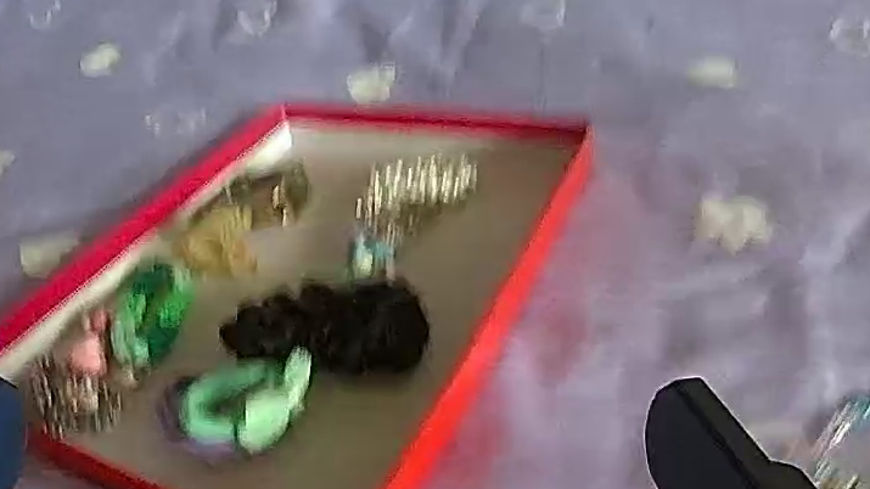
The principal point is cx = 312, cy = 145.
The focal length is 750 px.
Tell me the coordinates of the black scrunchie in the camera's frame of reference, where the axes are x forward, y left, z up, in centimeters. (28.6, -1.6, -6.2)
